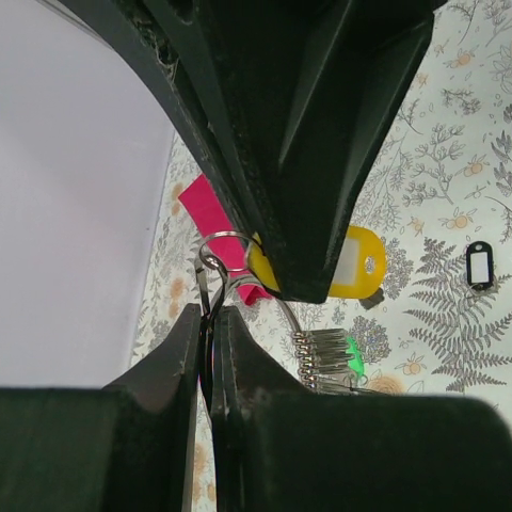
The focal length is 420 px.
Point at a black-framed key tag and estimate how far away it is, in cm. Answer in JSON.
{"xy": [478, 253], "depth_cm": 39.4}
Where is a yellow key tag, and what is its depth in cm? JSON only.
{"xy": [362, 261], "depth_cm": 12.6}
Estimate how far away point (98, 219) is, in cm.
83.3
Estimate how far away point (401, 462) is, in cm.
3.0
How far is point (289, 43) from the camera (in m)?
0.102
